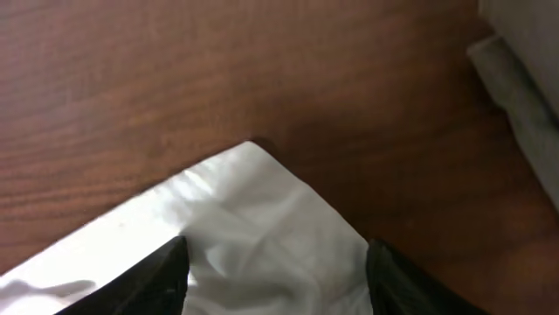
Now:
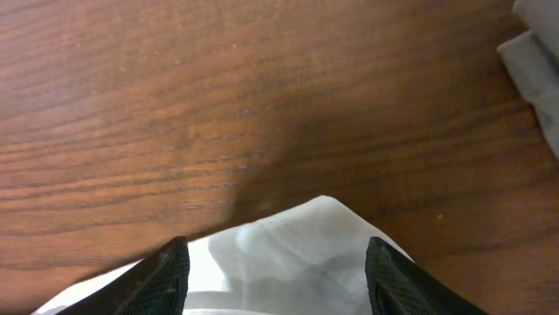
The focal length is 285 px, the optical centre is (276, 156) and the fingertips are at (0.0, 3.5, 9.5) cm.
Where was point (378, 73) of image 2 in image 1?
[350, 77]
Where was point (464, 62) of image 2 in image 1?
[436, 65]
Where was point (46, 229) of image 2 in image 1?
[19, 240]
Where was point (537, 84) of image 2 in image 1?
[506, 86]
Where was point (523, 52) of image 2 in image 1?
[492, 55]
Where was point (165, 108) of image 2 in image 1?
[138, 116]
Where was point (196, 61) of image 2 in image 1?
[170, 68]
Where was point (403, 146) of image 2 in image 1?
[374, 152]
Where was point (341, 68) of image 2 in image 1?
[314, 73]
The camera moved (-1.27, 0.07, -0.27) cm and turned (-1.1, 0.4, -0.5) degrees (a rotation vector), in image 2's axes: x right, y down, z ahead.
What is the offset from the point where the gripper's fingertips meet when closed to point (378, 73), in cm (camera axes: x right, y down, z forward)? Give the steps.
Match in image 1: (350, 77)
Lens distortion: small
Without the rotation = (350, 77) rotated by (1.1, -0.4, 0.5) degrees = (349, 72)
Shift in x = 349 - 378 = -29 px
Pixels from centre = 349 - 276 = 73 px
Depth = (focal length × move right - pixels from centre × move ahead) / shift = (285 × (-1.27) - 73 × (-0.27)) / (-29) = (-361.95 - (-19.71)) / (-29) = -342.24 / (-29) = 11.8 cm
Right of the camera = (x - centre x) × depth / focal length = (378 - 276) × 11.8 / 285 = 4.2 cm
Down from the camera = (y - centre y) × depth / focal length = (73 - 156) × 11.8 / 285 = -3.4 cm
From the fingertips = (right, down, depth) - fingertips = (4.2, -3.4, 11.8) - (0.0, 3.5, 9.5) = (4.2, -6.9, 2.3) cm
Between the fingers? no
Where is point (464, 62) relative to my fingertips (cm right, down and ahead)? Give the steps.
Match in image 1: (436, 65)
Lens distortion: small
Without the rotation = (436, 65) rotated by (1.1, -0.4, 0.5) degrees = (435, 61)
Shift in x = 435 - 464 = -29 px
Pixels from centre = 435 - 276 = 159 px
Depth = (focal length × move right - pixels from centre × move ahead) / shift = (285 × (-1.27) - 159 × (-0.27)) / (-29) = (-361.95 - (-42.93)) / (-29) = -319.02 / (-29) = 11.0 cm
Right of the camera = (x - centre x) × depth / focal length = (464 - 276) × 11.0 / 285 = 7.3 cm
Down from the camera = (y - centre y) × depth / focal length = (62 - 156) × 11.0 / 285 = -3.6 cm
From the fingertips = (right, down, depth) - fingertips = (7.3, -3.6, 11.0) - (0.0, 3.5, 9.5) = (7.3, -7.1, 1.5) cm
Between the fingers? no
